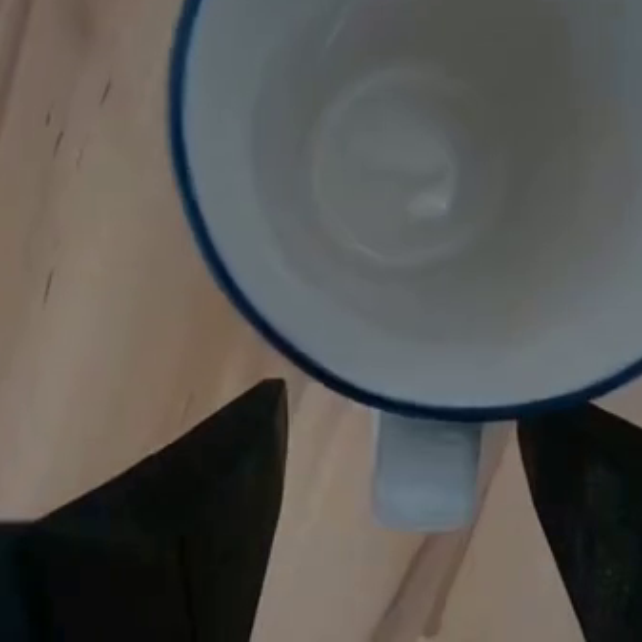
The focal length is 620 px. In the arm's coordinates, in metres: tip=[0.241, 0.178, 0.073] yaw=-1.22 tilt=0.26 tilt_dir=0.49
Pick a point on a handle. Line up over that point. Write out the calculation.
Handle: pixel (427, 450)
Going straight down, the gripper lands at: (415, 412)
Error right in the picture ≈ 0.002 m
Error up in the picture ≈ -0.004 m
Picture right, in the arm's axes = (cos(yaw), sin(yaw)) = (cos(-1.22), sin(-1.22)) = (0.344, -0.939)
Picture up, in the arm's axes = (-sin(yaw), cos(yaw)) = (0.939, 0.344)
Move = error right · picture right + error up · picture up = 0.002 · (0.344, -0.939) + (-0.004) · (0.939, 0.344) = (-0.003, -0.003) m
Goal = tip + move = (0.241, 0.178) + (-0.003, -0.003) = (0.238, 0.175) m
Distance to move = √((-0.003)² + (-0.003)²) = 0.004 m
Already lined up (within 0.02 m)? 0.004 < 0.02, so yes
